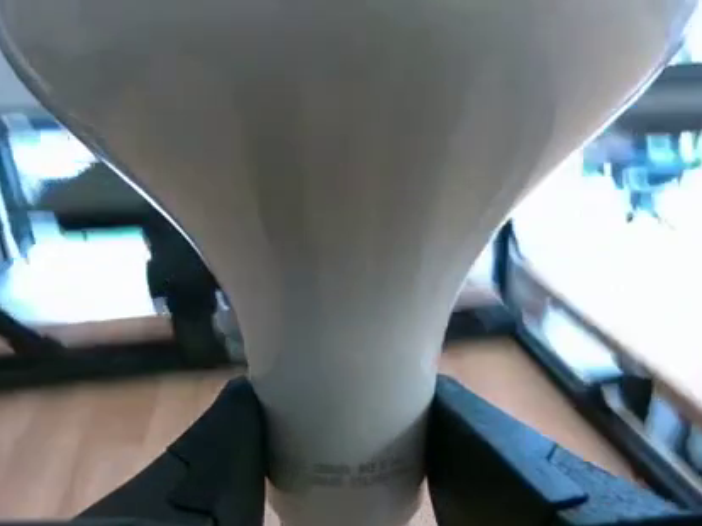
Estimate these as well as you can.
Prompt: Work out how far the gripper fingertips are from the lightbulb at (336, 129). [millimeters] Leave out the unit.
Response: 61

